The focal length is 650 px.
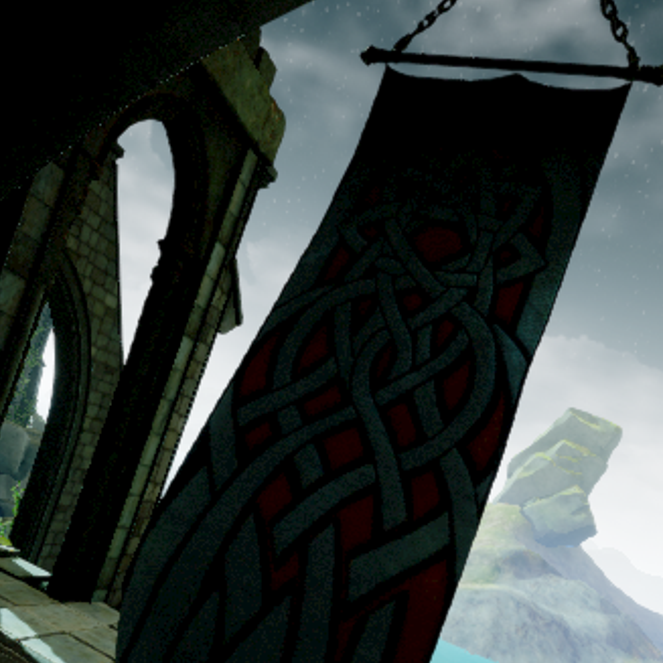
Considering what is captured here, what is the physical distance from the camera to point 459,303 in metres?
4.19

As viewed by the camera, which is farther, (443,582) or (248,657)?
(443,582)

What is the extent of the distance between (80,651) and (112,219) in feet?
29.9

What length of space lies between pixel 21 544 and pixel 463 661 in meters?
38.7

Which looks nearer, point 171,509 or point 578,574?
point 171,509

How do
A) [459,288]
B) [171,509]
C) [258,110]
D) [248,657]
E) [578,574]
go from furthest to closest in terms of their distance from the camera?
[578,574] > [258,110] > [459,288] > [171,509] > [248,657]

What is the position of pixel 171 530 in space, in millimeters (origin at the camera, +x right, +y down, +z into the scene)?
(-867, 1077, 3323)

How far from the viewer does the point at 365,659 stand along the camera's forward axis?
114 inches

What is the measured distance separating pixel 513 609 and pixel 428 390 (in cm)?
4987

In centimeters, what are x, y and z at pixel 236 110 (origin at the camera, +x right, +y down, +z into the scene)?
(-135, -291, 932)

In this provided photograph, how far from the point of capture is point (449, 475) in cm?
348

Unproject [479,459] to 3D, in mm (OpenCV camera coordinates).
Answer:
(773, 695, 3526)

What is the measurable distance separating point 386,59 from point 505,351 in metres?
2.46

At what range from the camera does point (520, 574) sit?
5450 centimetres

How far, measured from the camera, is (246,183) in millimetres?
10168

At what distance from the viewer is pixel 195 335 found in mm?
9686

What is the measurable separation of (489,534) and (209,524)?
70273 millimetres

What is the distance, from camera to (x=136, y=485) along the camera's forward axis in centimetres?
899

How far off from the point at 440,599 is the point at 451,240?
2.34m

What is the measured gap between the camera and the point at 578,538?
72823 millimetres

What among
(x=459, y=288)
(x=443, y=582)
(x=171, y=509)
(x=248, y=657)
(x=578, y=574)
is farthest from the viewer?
(x=578, y=574)

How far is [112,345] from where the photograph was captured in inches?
551
